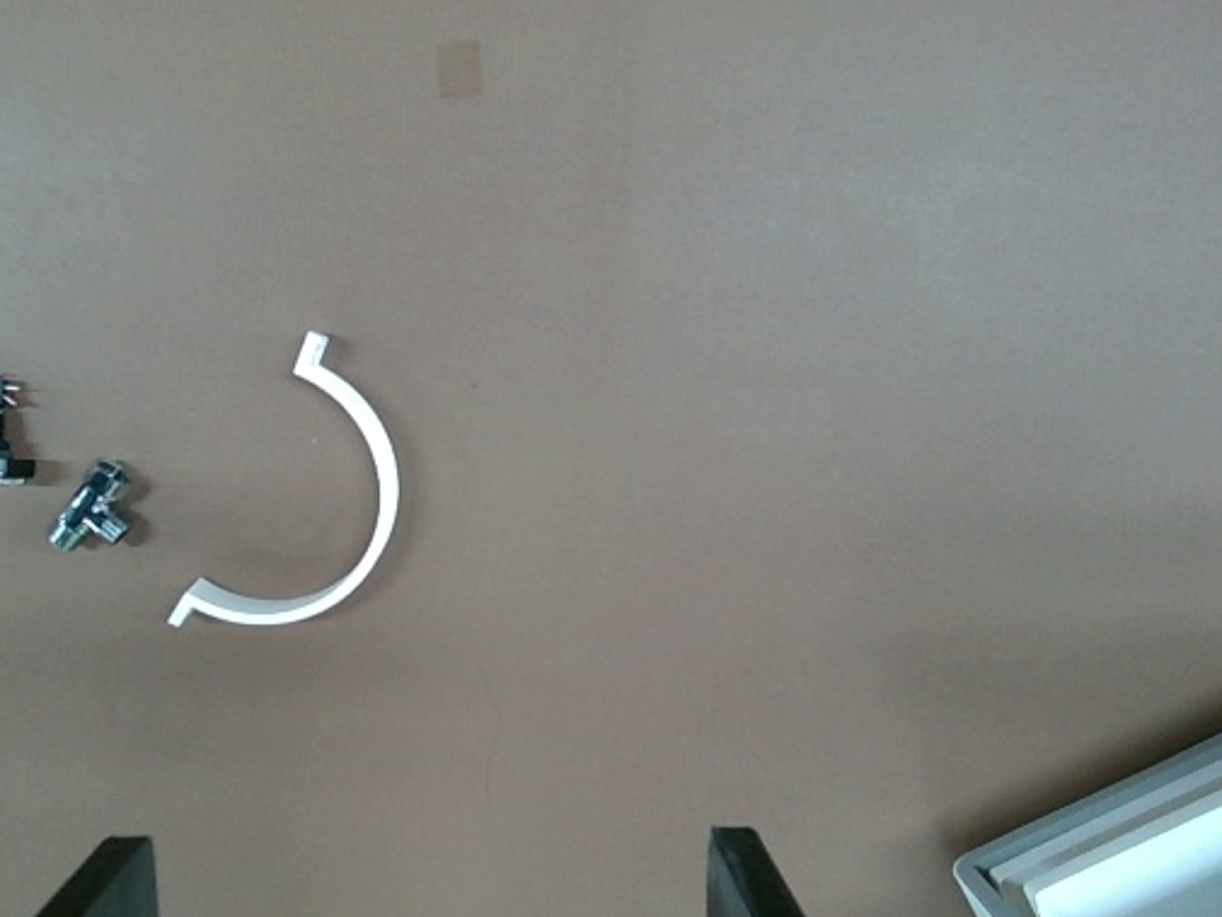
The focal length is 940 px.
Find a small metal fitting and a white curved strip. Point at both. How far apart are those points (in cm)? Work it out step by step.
Small metal fitting: at (88, 514), depth ≈ 55.8 cm
White curved strip: at (216, 603), depth ≈ 56.4 cm
Offset in the image plane ≈ 9.2 cm
Depth offset = 56.4 − 55.8 = 0.6 cm
Total distance = √(offset in the image plane² + depth offset²) = √(9.2² + 0.6²) = 9.2 cm
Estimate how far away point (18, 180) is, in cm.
53.6
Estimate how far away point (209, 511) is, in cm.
56.7
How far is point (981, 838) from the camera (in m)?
0.59
